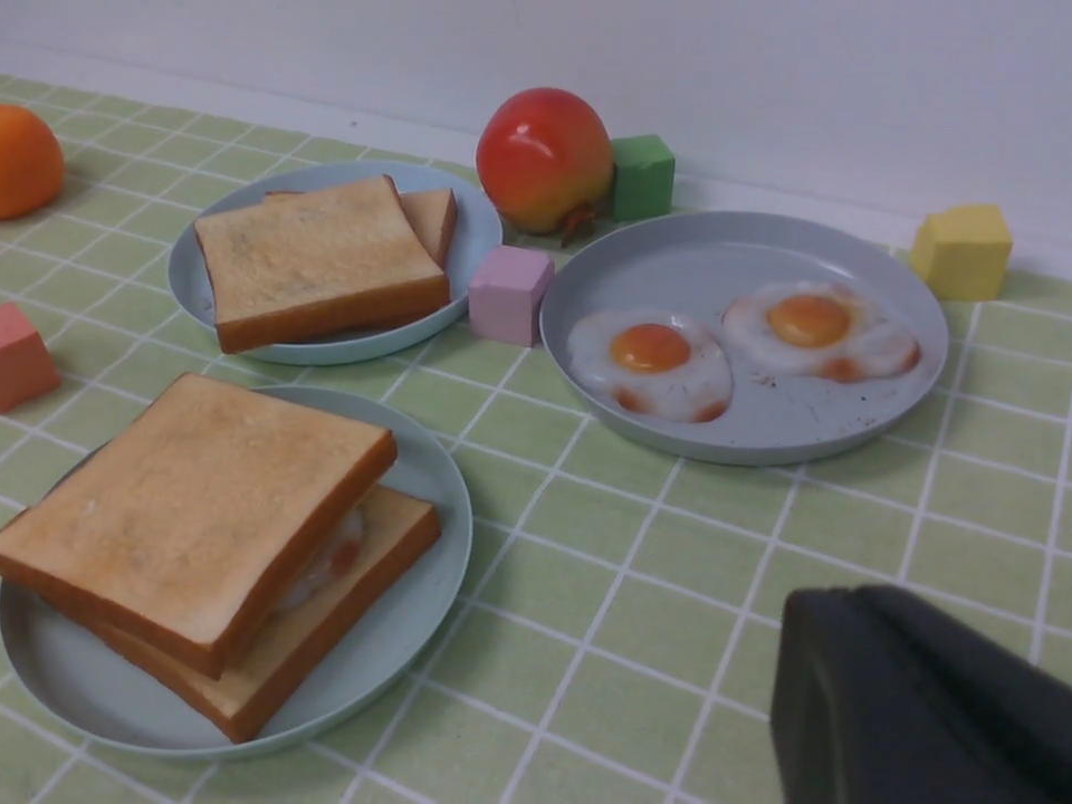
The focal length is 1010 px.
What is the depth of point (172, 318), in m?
0.558
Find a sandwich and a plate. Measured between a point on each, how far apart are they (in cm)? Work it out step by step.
Sandwich: at (323, 269), depth: about 51.8 cm
Plate: at (676, 264), depth: about 55.0 cm
Gap in the image plane: about 18.8 cm
Depth gap = 55.0 - 51.8 = 3.2 cm
Distance = sqrt(gap in the image plane^2 + depth gap^2) = sqrt(18.8^2 + 3.2^2) = 19.1 cm
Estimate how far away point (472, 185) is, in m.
0.594
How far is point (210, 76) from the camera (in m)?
0.792
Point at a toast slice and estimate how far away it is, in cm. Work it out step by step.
Pixel: (170, 543)
Edge pixels: (95, 619), (274, 397)
Span in pixels = sqrt((274 - 95)^2 + (619 - 397)^2) = 285 px
Real span: about 11.5 cm
Distance from the camera = focal length * real span / span in pixels = 1010 * 11.5 / 285 = 40.8 cm
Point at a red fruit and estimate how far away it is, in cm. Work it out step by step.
Pixel: (542, 152)
Edge pixels: (510, 223), (581, 99)
Span in pixels = sqrt((581 - 510)^2 + (223 - 99)^2) = 143 px
Real span: about 7.5 cm
Distance from the camera = focal length * real span / span in pixels = 1010 * 7.5 / 143 = 53.0 cm
